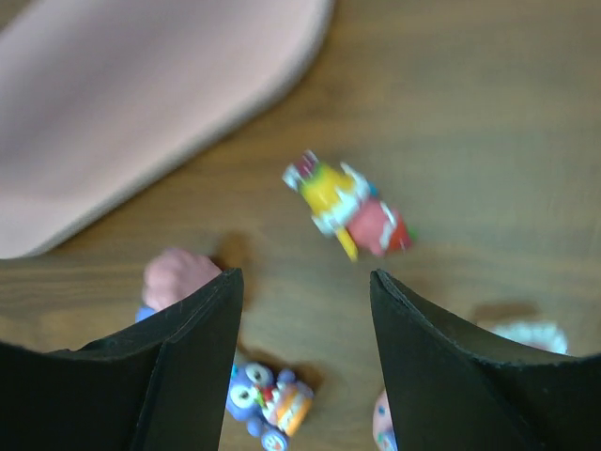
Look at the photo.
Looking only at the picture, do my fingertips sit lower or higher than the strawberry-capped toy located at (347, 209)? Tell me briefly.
In the picture, the fingertips appear lower than the strawberry-capped toy located at (347, 209).

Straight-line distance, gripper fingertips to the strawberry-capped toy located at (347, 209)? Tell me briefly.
About 75 millimeters.

